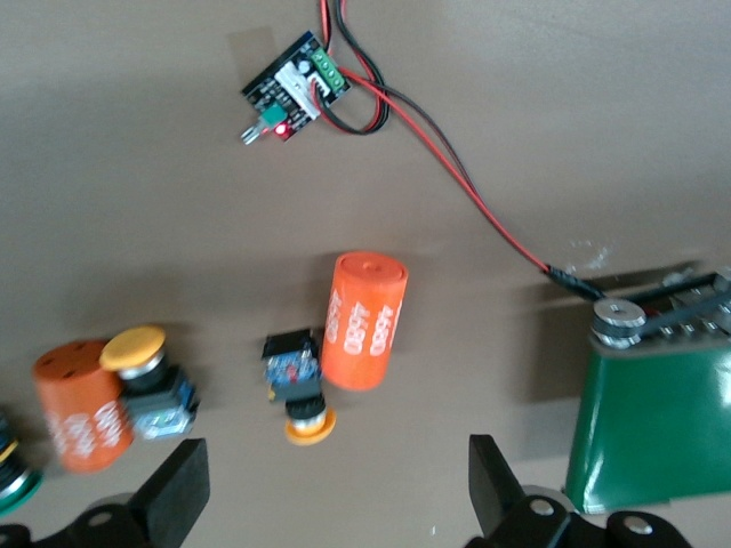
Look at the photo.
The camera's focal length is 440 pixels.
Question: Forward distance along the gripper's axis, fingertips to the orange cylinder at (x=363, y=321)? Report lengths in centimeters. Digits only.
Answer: 10.7

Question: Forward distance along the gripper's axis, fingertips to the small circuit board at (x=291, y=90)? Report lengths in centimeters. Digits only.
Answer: 8.7

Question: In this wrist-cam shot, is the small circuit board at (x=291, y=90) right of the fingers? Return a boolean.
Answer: false

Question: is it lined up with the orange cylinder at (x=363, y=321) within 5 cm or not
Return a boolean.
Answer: true

